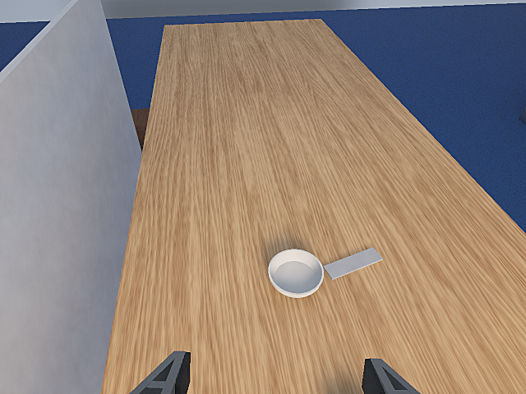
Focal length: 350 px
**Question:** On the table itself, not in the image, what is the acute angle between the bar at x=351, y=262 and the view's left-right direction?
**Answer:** 24°

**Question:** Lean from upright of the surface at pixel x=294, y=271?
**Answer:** 90°

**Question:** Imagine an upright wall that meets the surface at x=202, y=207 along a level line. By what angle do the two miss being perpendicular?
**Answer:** 0°

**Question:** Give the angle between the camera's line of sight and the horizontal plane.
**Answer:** 42°

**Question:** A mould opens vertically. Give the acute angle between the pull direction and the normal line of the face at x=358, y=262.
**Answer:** 1°

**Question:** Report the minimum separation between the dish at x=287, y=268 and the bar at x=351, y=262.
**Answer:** 1.4 cm

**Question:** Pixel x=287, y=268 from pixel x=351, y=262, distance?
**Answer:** 10.1 cm

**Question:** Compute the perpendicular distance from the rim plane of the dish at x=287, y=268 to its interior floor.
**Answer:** 1.7 cm

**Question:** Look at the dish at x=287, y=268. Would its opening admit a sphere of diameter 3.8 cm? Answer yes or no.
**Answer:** yes

